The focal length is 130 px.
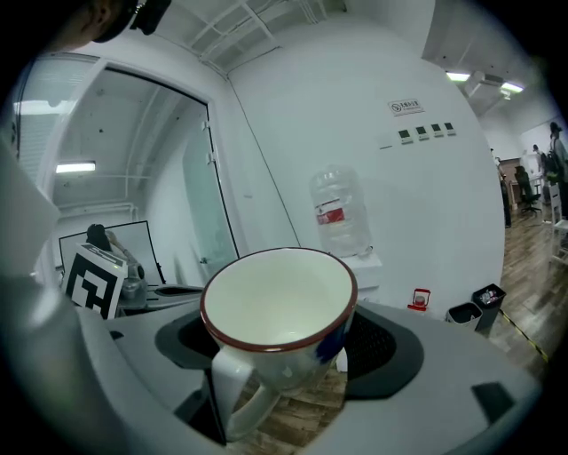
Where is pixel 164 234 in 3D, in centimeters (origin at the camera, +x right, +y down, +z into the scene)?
(-203.8, 6.7, 186.9)

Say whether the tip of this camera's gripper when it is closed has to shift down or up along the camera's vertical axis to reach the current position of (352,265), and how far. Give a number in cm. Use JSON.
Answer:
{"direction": "down", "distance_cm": 11.4}

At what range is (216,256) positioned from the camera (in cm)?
114.1

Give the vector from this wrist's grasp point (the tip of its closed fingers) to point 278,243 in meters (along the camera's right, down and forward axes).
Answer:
(-0.032, 0.045, 0.908)

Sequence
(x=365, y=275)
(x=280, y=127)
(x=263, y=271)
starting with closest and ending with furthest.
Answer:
(x=263, y=271) → (x=365, y=275) → (x=280, y=127)

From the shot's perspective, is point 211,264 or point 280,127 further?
point 211,264

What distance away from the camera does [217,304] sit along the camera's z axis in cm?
7.3

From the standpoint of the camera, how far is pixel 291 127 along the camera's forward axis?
0.834 m

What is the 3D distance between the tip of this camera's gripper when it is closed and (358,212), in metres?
0.599

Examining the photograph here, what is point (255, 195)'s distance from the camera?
40.57 inches

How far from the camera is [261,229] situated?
1049 mm

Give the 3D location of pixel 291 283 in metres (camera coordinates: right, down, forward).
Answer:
(0.006, 0.037, 0.090)

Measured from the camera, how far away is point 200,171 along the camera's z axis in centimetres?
101.4

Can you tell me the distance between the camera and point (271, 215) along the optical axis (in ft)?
3.286

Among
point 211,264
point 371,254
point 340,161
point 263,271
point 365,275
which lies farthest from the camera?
point 211,264

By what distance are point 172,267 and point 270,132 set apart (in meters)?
2.448

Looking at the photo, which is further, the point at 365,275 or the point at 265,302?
the point at 365,275

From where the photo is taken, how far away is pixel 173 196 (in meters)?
1.570

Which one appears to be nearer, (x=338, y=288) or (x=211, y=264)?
(x=338, y=288)

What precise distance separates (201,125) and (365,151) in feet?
4.152

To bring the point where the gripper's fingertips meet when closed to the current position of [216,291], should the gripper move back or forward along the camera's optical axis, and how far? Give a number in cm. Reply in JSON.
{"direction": "back", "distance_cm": 2.5}

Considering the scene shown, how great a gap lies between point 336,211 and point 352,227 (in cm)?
10.7

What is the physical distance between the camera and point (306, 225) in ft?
2.969

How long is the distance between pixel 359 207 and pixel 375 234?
30.3 centimetres

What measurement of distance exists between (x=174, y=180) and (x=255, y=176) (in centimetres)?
142.2

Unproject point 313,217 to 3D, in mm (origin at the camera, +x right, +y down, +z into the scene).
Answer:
(201, -86, 878)

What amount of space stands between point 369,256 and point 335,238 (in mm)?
207
